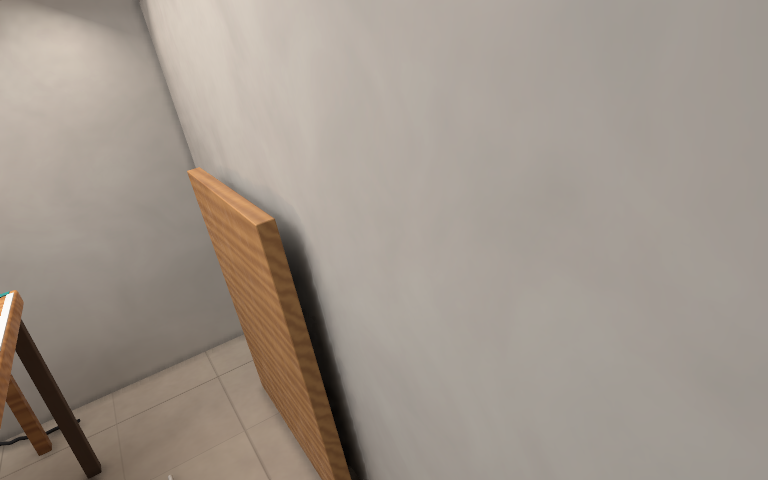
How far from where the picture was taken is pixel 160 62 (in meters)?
2.215

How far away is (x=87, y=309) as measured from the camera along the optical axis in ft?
7.687

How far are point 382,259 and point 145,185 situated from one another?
178.3cm

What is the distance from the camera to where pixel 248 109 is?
131.3 centimetres

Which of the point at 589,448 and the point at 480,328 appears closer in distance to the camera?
the point at 589,448

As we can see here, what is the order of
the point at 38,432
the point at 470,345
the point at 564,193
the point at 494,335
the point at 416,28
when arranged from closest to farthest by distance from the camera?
the point at 564,193 → the point at 416,28 → the point at 494,335 → the point at 470,345 → the point at 38,432

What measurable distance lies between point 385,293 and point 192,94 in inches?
50.65

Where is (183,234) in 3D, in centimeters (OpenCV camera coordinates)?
(-94.4, -2.6, 246.8)

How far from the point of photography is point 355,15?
2.307ft

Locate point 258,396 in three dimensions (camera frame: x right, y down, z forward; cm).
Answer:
(-54.0, 67.4, 225.9)

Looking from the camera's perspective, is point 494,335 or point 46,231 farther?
point 46,231

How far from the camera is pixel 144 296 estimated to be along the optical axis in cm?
245.2

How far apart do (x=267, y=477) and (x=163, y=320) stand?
1.049m

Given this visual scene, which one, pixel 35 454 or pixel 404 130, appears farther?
pixel 35 454

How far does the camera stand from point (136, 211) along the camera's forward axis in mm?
2339

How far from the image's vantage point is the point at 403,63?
64.5 centimetres

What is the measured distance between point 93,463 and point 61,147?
1250mm

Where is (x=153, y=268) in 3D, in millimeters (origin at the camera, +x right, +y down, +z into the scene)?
(-1072, 133, 2440)

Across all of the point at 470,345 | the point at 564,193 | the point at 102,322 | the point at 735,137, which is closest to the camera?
the point at 735,137

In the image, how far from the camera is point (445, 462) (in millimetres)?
1011

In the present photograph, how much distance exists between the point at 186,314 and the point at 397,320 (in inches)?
75.08

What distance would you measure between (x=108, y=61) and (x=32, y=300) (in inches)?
41.52

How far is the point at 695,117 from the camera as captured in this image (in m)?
0.361
